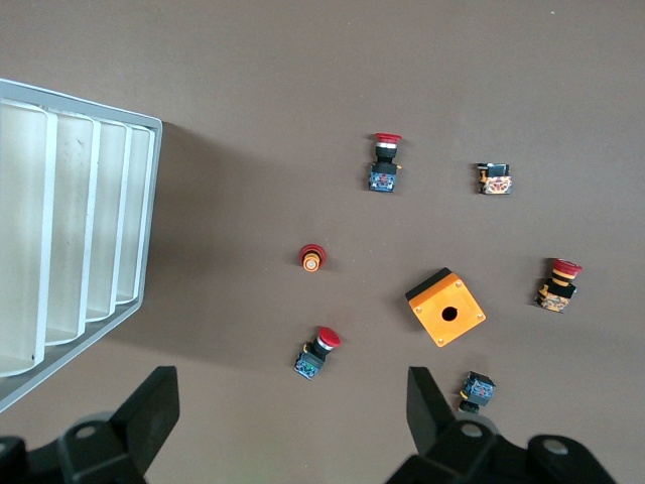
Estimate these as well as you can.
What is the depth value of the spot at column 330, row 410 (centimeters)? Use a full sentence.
The spot at column 330, row 410 is at a depth of 64.4 centimeters.
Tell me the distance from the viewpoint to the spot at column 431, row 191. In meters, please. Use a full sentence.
The depth of the spot at column 431, row 191 is 0.566 meters.
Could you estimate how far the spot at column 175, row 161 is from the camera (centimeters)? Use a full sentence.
The spot at column 175, row 161 has a depth from the camera of 56.2 centimeters.
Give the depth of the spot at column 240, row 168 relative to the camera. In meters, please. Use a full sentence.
Looking through the camera, the spot at column 240, row 168 is about 0.563 meters away.
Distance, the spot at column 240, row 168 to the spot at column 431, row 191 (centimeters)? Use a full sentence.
The distance separating the spot at column 240, row 168 and the spot at column 431, row 191 is roughly 27.9 centimeters.
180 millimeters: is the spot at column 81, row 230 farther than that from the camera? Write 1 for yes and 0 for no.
1
